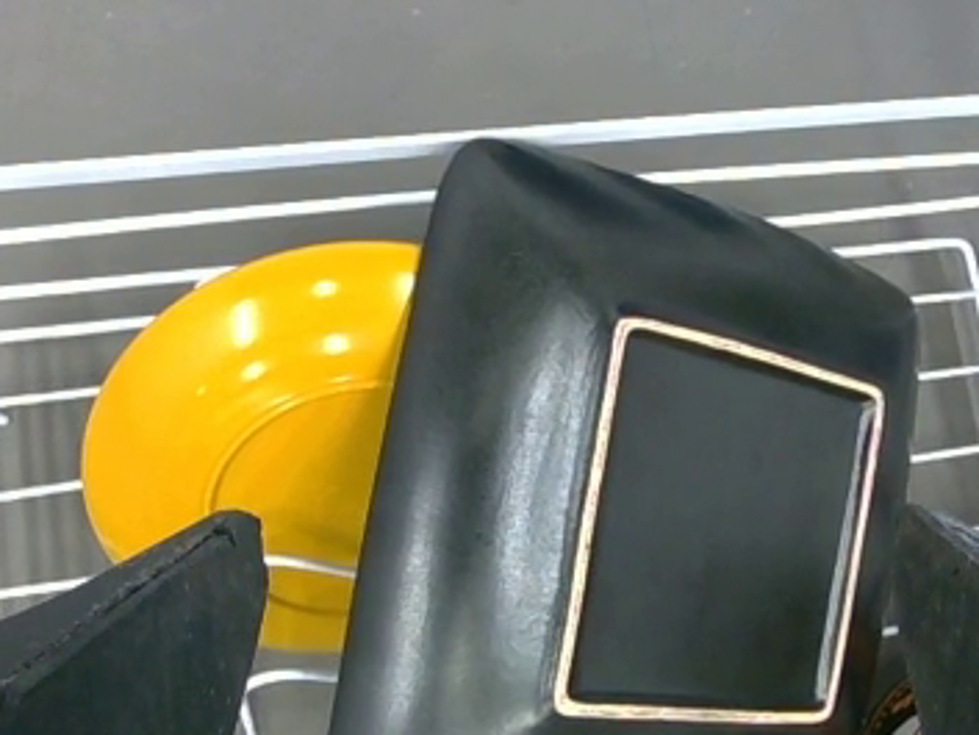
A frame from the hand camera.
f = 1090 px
With respect to the gripper's fingertips, which is closer: the black plate @ (608, 503) or the yellow dish @ (264, 422)? Answer: The black plate
Which way along the left-right axis of the frame is the rack @ (933, 112) from the hand? Answer: Right
Down or up in the picture: which way must the black plate @ (608, 503) go to end up at the rack @ (933, 112)? Answer: Up
